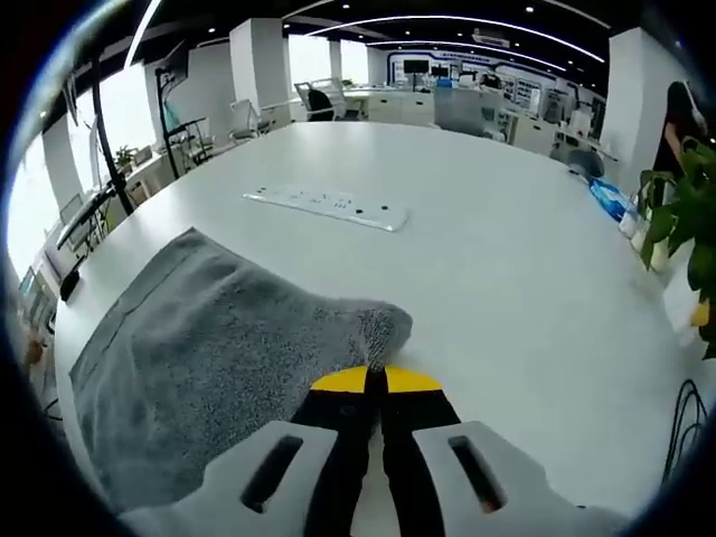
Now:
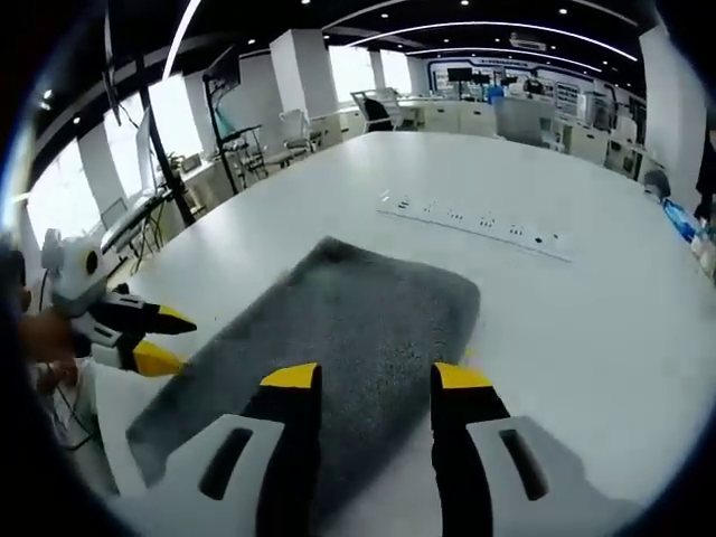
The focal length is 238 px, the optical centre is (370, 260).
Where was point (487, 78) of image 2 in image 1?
[446, 72]
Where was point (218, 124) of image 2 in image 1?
[166, 118]
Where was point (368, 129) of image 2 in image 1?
[309, 119]
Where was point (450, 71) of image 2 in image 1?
[406, 62]
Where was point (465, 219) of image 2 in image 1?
[301, 198]
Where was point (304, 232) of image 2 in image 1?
[189, 217]
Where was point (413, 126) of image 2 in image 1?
[356, 116]
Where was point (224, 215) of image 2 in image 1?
[149, 207]
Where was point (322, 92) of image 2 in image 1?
[277, 81]
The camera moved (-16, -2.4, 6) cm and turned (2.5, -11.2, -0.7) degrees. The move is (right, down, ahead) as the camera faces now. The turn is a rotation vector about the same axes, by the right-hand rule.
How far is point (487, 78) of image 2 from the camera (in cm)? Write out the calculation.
Same point in image 1: (446, 72)
Lens distortion: too large to triangulate
Estimated depth ~ 383.9 cm
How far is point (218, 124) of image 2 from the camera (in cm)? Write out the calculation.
Same point in image 1: (166, 118)
Lens distortion: too large to triangulate
Estimated depth ~ 127.3 cm
